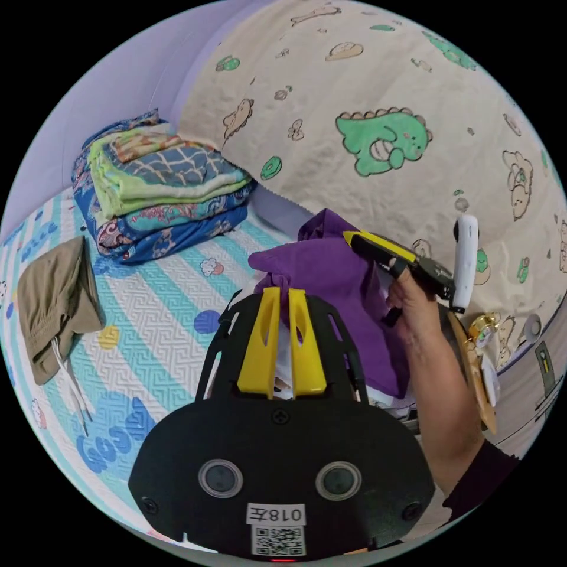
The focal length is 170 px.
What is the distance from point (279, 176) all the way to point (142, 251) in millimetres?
399

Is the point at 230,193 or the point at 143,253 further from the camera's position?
the point at 230,193

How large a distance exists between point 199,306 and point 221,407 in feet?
1.242

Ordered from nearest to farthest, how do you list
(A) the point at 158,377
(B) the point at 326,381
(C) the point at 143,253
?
(B) the point at 326,381, (A) the point at 158,377, (C) the point at 143,253

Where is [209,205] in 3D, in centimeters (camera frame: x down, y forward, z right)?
(-25.5, 44.1, -23.3)

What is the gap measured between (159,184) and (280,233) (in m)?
0.441

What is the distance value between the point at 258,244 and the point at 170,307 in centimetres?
36.4

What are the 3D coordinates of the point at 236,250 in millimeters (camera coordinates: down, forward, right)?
(-127, 534, -166)

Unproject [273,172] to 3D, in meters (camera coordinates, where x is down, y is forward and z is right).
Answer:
(-0.312, 0.382, -0.033)

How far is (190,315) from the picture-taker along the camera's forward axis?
354mm

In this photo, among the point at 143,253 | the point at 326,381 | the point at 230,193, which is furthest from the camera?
the point at 230,193

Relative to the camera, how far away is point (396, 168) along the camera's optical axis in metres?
0.283

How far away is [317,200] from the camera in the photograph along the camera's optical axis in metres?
0.400

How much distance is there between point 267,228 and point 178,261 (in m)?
0.351

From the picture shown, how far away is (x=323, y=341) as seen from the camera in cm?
8.2

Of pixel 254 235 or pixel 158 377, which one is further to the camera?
pixel 254 235

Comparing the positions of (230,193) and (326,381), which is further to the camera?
(230,193)

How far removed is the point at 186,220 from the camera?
15.42 inches

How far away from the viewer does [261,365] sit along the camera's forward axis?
0.070 metres

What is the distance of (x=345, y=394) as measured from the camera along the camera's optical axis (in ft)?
0.188

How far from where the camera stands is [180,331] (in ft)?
1.054

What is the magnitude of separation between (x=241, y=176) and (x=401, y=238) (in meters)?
0.541

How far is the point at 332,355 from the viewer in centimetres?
7.4
